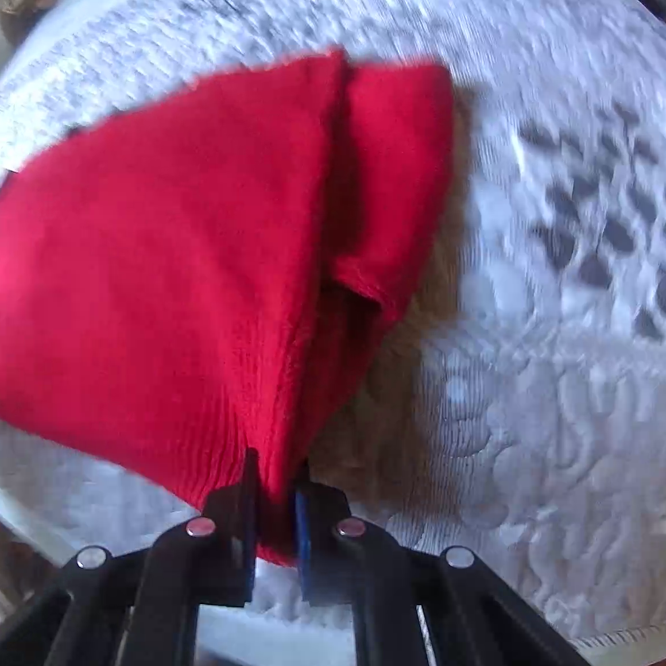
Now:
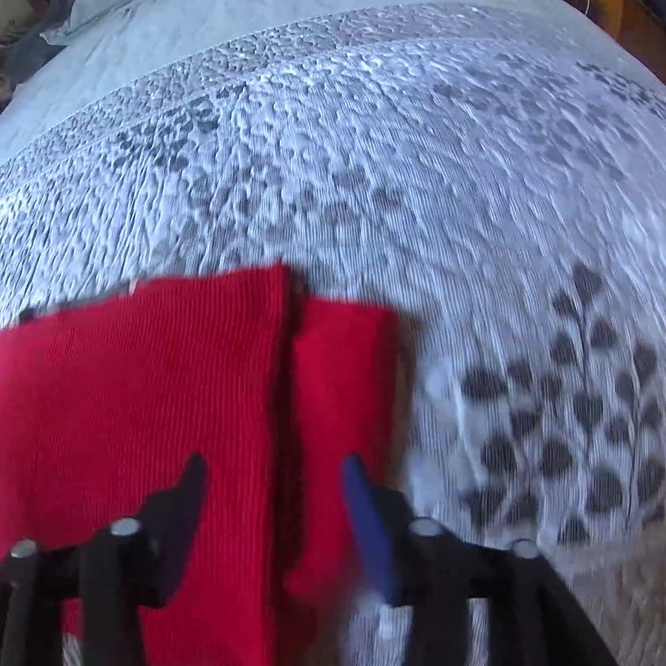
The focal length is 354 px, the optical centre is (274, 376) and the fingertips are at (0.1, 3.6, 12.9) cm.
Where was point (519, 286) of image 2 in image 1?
[563, 92]
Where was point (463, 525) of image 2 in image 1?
[537, 261]
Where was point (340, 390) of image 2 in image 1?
[399, 116]
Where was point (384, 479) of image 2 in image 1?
[449, 188]
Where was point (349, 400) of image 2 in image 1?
[409, 127]
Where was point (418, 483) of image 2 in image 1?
[485, 206]
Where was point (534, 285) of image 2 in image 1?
[576, 96]
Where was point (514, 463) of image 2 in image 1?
[579, 218]
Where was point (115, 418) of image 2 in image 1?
[157, 188]
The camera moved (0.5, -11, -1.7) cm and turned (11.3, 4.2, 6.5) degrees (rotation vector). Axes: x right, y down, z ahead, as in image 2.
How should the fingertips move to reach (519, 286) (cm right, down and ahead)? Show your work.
Same point in image 1: (563, 92)
Lens distortion: too large to triangulate
Depth by eye ~ 15.7 cm
Right of the camera ~ 13.6 cm
Down from the camera ~ -5.0 cm
Offset = (right, down, depth) - fingertips = (13.6, -5.0, 15.7) - (0.1, 3.6, 12.9) = (13.5, -8.6, 2.8) cm
Would the fingertips close on that exact spot? no
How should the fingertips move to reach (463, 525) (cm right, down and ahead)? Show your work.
Same point in image 1: (537, 261)
Lens distortion: too large to triangulate
Depth by eye ~ 14.5 cm
Right of the camera ~ 9.3 cm
Down from the camera ~ 7.4 cm
Offset = (right, down, depth) - fingertips = (9.3, 7.4, 14.5) - (0.1, 3.6, 12.9) = (9.2, 3.8, 1.6) cm
Would the fingertips close on that exact spot? no
